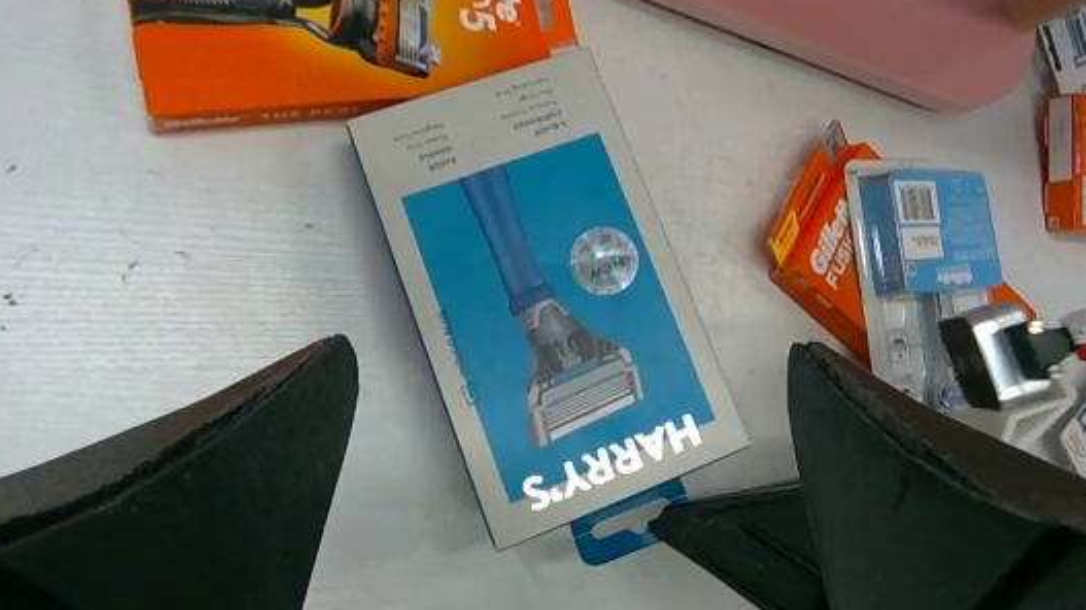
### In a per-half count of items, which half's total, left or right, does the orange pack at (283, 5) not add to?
right

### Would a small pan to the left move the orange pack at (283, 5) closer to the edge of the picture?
no

